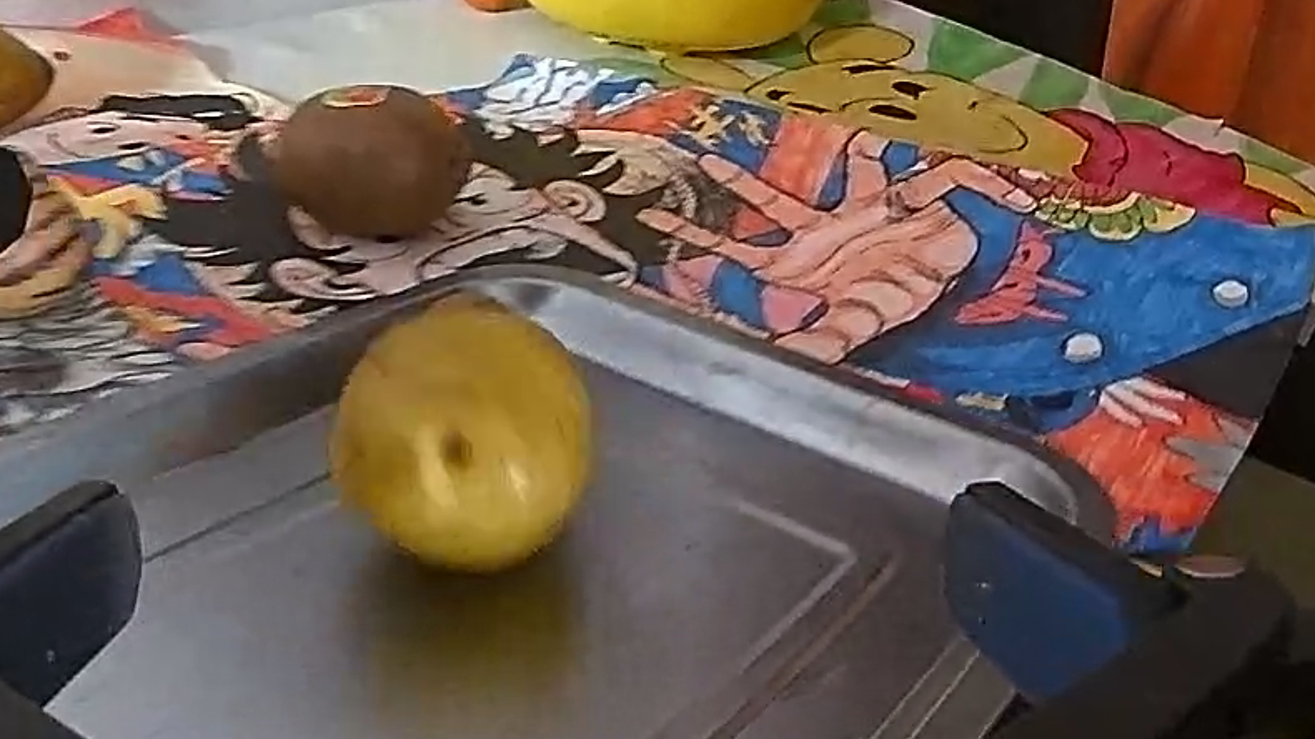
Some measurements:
Would a 24 millimeters slot accommodate the yellow fruit widthwise? Write 1 for yes and 0 for no.
=> 0
Who's farther from the camera here, the metal tray or the yellow fruit?
=> The metal tray
